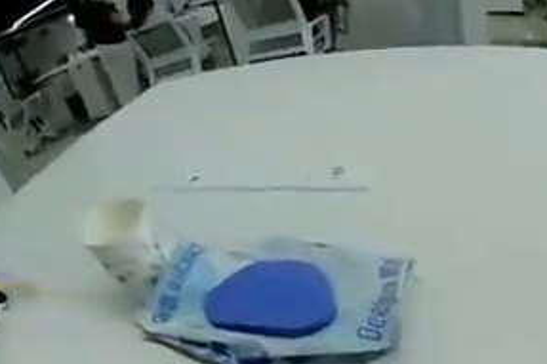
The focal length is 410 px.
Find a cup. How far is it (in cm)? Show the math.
Pixel: (134, 252)
Edges: (101, 266), (152, 225)
Apparent size = sqrt((152 - 101)^2 + (266 - 225)^2) = 65 px
Real size ≈ 5.8 cm
Depth = focal length * real size / apparent size = 410 * 5.8 / 65 = 36.6 cm
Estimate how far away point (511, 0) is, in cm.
362.8
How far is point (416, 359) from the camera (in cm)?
25.4
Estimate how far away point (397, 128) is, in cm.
51.4
